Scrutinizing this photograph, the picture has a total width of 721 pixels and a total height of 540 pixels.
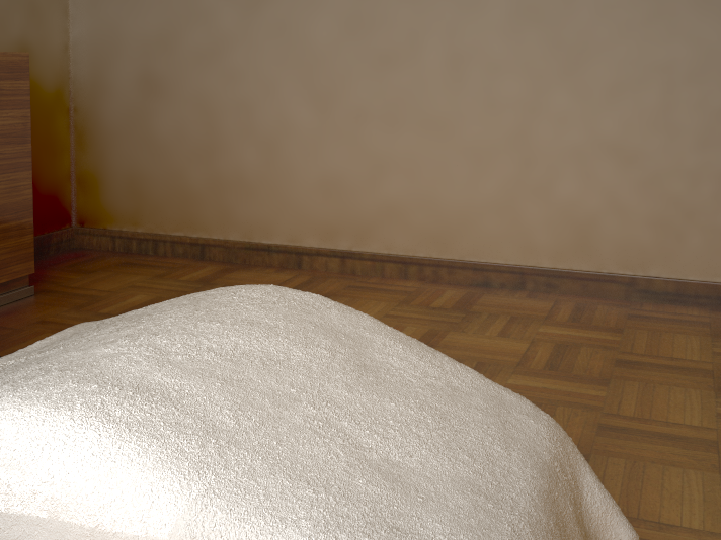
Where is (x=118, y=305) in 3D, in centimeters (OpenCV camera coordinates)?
(-86, 13, 320)

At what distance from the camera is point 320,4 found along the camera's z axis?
3527 millimetres

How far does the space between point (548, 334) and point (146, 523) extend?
7.35 feet

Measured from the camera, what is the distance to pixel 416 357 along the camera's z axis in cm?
129

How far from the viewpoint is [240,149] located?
12.4ft

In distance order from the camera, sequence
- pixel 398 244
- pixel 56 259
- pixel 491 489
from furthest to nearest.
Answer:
pixel 56 259 > pixel 398 244 > pixel 491 489

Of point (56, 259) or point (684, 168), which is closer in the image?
point (684, 168)

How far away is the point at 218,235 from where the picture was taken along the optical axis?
391 centimetres

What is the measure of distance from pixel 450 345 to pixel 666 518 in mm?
1089

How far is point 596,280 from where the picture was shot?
3.39 meters

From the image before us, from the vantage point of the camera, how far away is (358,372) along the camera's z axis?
1.18 metres

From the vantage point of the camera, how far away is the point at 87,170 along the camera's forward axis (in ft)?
13.4

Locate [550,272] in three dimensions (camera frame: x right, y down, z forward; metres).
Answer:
(0.72, 0.01, 3.44)

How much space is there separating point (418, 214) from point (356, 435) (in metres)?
2.58

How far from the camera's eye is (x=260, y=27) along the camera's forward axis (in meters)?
3.64

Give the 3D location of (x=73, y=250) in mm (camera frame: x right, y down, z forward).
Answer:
(-1324, -90, 4115)

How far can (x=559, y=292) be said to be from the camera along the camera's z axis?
344 centimetres

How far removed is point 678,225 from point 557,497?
231 cm

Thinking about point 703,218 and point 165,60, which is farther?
point 165,60

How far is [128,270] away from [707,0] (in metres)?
2.47

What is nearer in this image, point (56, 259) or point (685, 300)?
point (685, 300)

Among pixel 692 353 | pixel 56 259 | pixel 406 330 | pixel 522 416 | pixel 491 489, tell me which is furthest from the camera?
pixel 56 259

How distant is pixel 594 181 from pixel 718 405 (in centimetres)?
116
